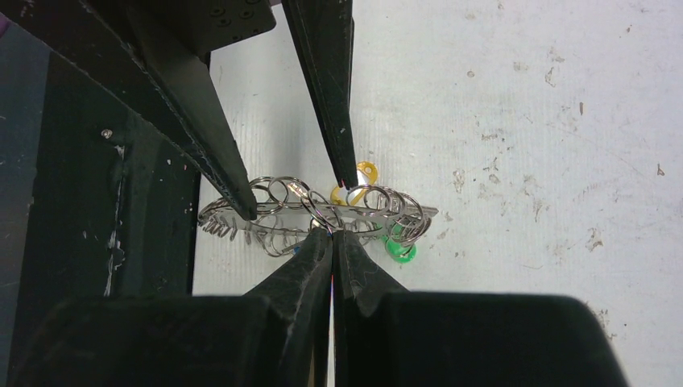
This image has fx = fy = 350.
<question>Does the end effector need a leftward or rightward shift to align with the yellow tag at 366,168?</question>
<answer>Right.</answer>
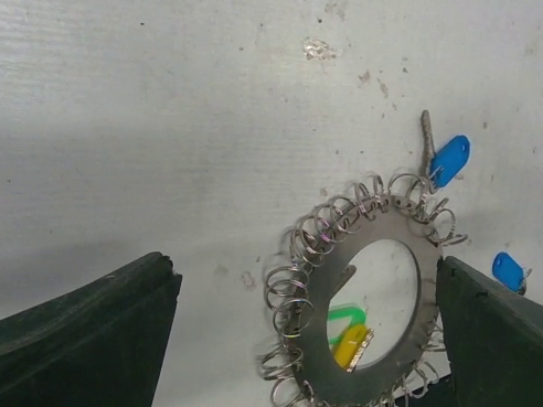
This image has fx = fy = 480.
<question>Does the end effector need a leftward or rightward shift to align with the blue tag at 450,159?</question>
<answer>Right.</answer>
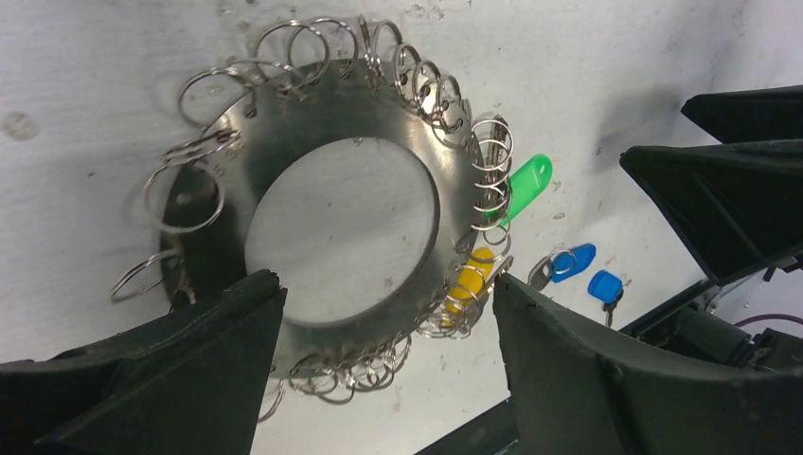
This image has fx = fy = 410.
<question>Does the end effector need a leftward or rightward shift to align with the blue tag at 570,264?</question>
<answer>Right.</answer>
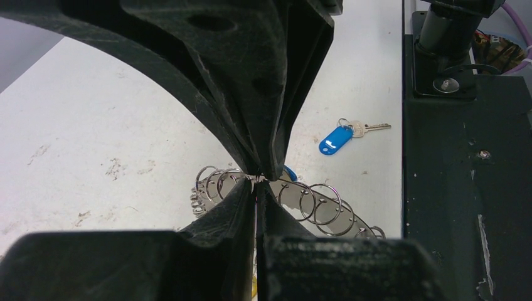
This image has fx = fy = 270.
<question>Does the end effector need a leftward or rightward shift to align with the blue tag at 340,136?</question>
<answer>Right.</answer>
